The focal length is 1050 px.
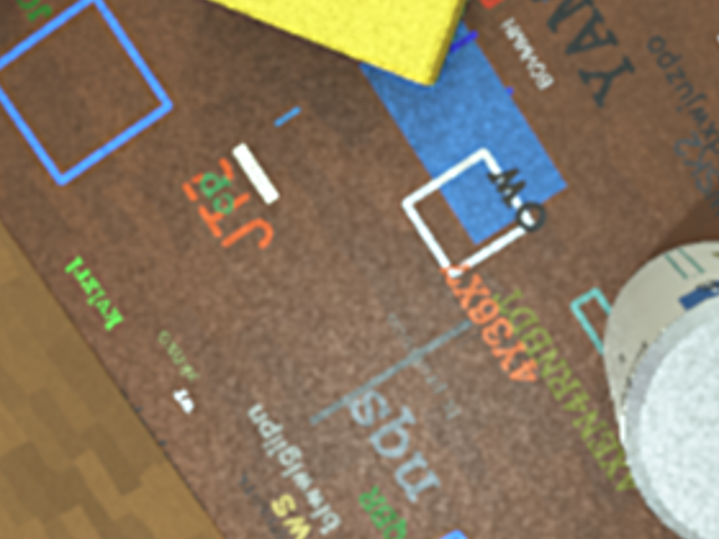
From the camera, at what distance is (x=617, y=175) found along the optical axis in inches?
14.25

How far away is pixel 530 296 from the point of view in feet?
1.224

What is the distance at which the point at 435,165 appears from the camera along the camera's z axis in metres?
0.373

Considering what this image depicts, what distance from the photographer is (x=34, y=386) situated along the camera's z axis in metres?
1.202

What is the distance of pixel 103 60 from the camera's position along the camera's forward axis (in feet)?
1.277

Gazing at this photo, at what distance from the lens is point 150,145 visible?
390 mm

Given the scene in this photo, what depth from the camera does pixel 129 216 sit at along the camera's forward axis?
15.57 inches

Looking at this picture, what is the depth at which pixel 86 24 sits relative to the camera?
38.9 cm
